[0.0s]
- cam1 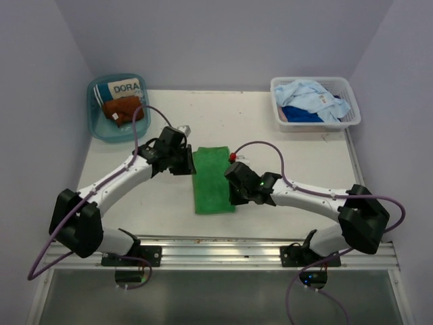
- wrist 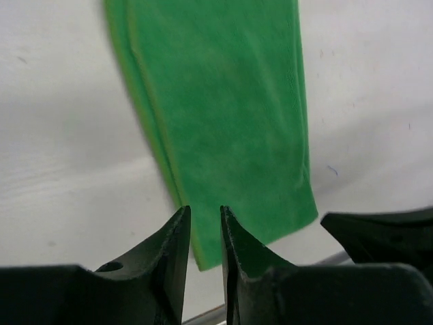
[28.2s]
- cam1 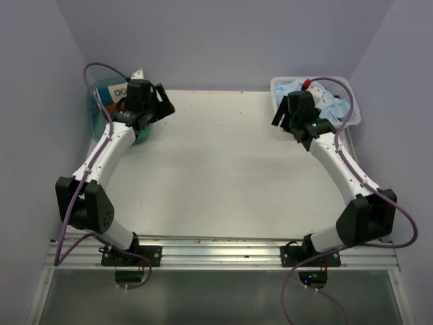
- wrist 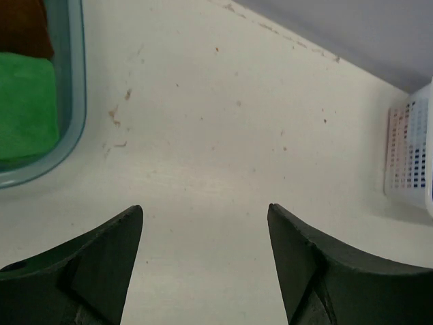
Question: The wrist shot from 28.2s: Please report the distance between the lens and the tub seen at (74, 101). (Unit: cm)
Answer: Roughly 26.2 centimetres

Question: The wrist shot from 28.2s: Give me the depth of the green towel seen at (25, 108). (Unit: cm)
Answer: Roughly 24.1 centimetres

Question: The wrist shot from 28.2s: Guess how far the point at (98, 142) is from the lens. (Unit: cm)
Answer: Roughly 33.0 centimetres

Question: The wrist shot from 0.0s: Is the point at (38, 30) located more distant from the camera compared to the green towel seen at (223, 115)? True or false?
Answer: False

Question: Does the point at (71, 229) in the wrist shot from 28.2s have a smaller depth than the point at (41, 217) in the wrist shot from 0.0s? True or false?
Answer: False

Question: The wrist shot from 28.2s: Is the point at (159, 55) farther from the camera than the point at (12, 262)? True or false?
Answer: True

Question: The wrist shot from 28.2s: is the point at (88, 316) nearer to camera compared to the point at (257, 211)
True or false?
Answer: True

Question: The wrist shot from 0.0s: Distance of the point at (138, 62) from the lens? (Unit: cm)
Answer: Roughly 20.5 centimetres

